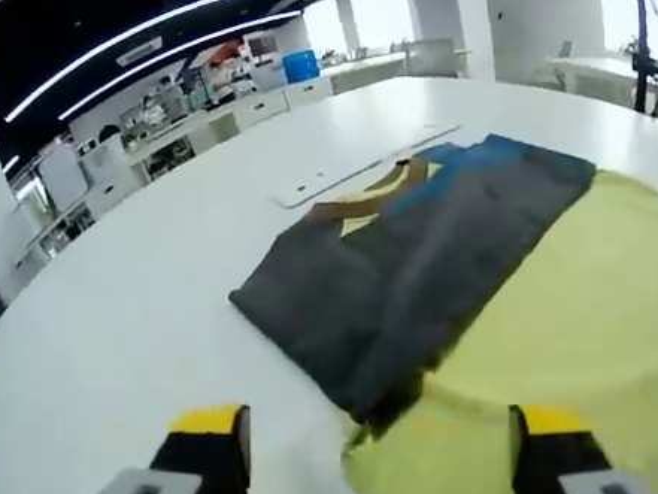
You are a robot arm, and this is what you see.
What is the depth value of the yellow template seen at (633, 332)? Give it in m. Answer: Approximately 0.108 metres.
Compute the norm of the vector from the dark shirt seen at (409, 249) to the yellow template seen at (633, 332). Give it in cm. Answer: Around 16.0 centimetres.
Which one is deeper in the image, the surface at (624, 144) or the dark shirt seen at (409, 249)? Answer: That's the surface at (624, 144).
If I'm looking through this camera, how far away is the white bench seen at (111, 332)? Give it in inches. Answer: Depth: 10.2 inches.
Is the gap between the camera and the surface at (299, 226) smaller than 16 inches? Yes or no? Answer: Yes.
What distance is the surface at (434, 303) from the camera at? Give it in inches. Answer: I'd estimate 6.7 inches.
